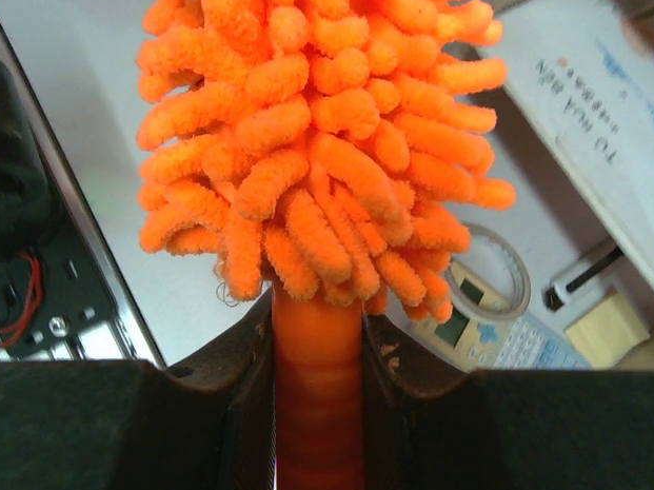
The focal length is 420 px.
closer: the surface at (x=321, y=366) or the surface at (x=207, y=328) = the surface at (x=321, y=366)
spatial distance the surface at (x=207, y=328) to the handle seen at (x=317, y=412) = 24.0 cm
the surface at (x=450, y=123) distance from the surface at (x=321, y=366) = 6.4 cm
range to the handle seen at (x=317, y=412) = 9.9 cm
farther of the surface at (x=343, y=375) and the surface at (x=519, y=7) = the surface at (x=519, y=7)
